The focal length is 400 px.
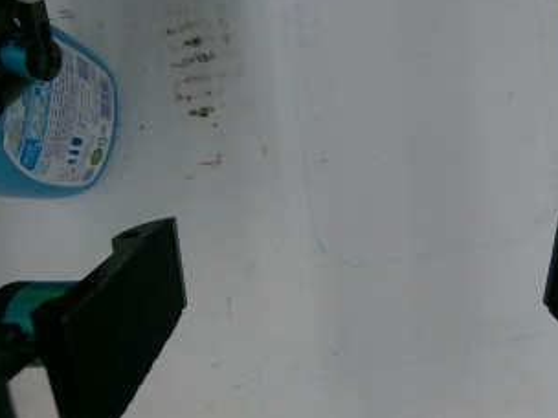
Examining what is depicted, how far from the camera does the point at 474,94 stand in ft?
0.867

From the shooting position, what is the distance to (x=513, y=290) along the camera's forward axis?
268mm

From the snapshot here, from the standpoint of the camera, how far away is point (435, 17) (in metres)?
0.263

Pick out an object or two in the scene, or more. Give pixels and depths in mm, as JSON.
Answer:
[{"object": "bottle", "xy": [43, 127], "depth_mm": 193}]

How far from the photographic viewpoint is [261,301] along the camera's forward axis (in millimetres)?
271

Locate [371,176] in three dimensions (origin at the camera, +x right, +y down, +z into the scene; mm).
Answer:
(63, -22, 267)

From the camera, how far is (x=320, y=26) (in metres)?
0.264

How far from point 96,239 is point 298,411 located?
177mm

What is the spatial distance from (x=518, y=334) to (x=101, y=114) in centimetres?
31.1

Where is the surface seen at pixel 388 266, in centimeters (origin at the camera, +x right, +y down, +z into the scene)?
(7.6, 4.0, 26.9)

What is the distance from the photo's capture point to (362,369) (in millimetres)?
271

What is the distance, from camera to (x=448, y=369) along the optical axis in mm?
270

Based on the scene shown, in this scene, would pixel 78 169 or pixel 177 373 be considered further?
pixel 177 373

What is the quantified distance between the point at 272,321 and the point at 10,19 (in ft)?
0.683

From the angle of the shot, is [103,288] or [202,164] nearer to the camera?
[103,288]

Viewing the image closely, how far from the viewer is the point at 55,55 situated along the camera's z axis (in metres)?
0.158

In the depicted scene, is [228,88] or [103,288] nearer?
[103,288]

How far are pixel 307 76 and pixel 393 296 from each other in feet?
0.527
